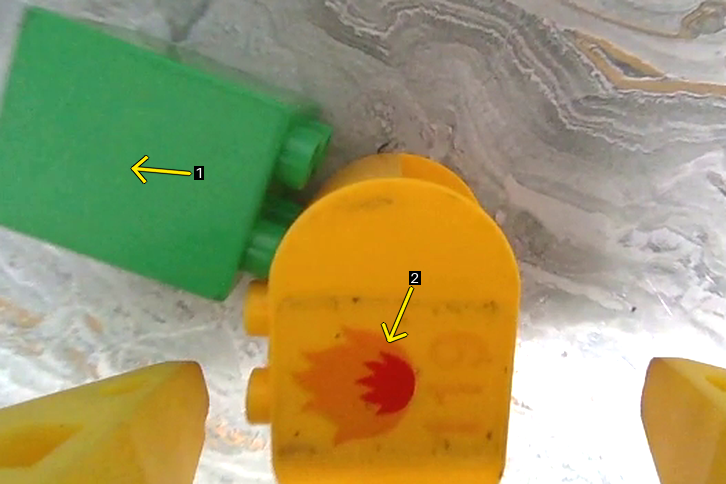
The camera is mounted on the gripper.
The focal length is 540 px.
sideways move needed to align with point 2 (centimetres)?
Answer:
0.5 cm left.
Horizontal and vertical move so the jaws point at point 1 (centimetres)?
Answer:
4.1 cm left and 4.1 cm up.
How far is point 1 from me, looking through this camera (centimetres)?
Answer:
7.6 cm.
